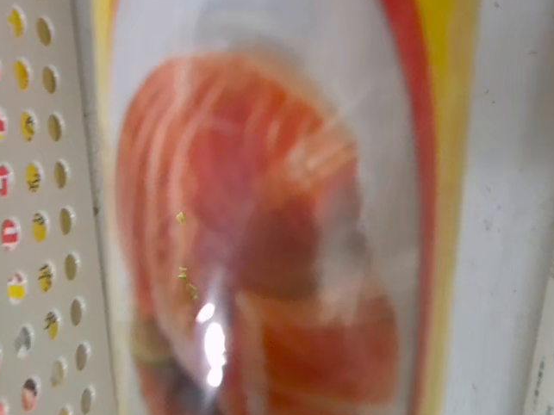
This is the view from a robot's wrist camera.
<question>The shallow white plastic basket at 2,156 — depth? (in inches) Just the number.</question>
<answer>6.3</answer>
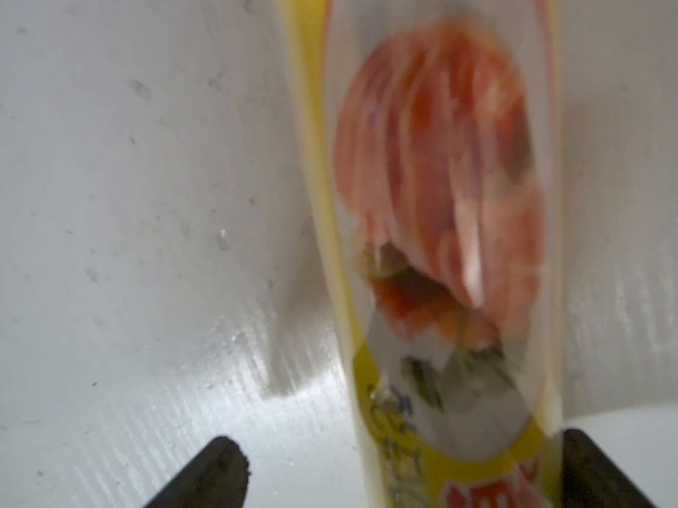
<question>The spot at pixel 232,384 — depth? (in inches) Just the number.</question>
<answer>4.5</answer>
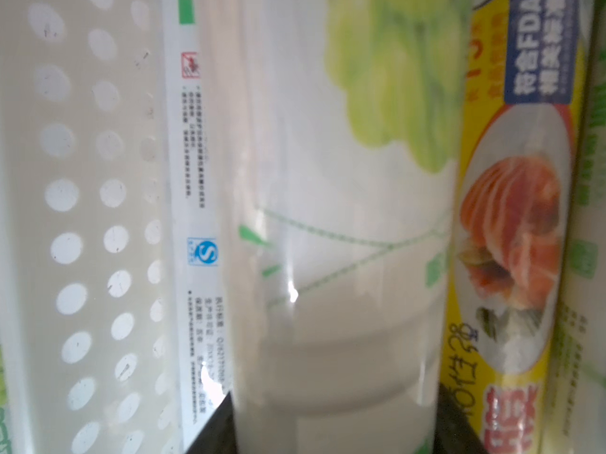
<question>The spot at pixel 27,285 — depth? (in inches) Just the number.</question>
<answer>4.0</answer>
